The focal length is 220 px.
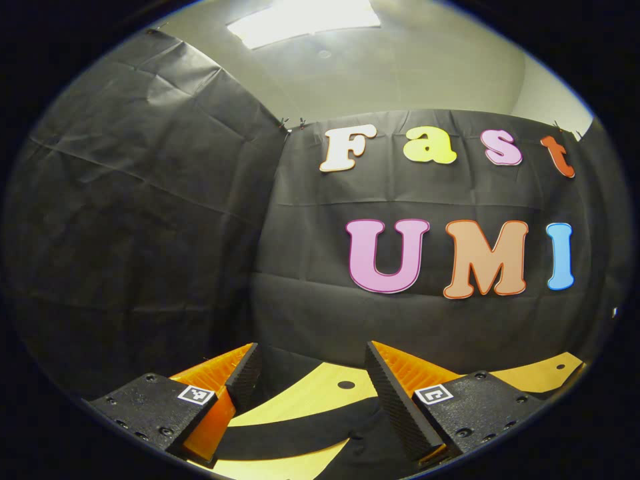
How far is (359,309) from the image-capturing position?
2.226ft

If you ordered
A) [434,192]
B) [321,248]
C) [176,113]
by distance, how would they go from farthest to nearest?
1. [321,248]
2. [434,192]
3. [176,113]

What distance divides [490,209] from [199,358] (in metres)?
1.14

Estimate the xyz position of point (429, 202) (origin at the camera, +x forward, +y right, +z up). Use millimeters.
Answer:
(632, 365, 143)

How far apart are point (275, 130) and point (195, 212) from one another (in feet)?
2.46

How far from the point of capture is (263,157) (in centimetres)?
92.2

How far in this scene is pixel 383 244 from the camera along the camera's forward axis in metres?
0.69

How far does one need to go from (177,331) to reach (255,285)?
43.5 cm

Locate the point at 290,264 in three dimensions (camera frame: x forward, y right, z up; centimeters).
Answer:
(83.6, -11.9, -11.1)

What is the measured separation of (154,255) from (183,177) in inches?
10.77

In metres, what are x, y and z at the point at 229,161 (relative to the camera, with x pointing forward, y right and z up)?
(0.697, -0.342, 0.341)

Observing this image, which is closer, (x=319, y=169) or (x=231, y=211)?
(x=231, y=211)

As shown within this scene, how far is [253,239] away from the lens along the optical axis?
0.87 m

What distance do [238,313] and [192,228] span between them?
1.398ft

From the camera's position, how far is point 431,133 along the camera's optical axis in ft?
2.22

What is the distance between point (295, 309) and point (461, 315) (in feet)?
2.03

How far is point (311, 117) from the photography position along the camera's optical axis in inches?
44.03

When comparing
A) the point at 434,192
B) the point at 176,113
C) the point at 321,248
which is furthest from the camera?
the point at 321,248

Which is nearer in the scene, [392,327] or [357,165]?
[392,327]

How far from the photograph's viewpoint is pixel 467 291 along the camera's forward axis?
568mm

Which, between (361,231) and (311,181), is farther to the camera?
(311,181)

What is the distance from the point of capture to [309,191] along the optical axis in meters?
0.90

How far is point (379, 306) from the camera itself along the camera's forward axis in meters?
0.66
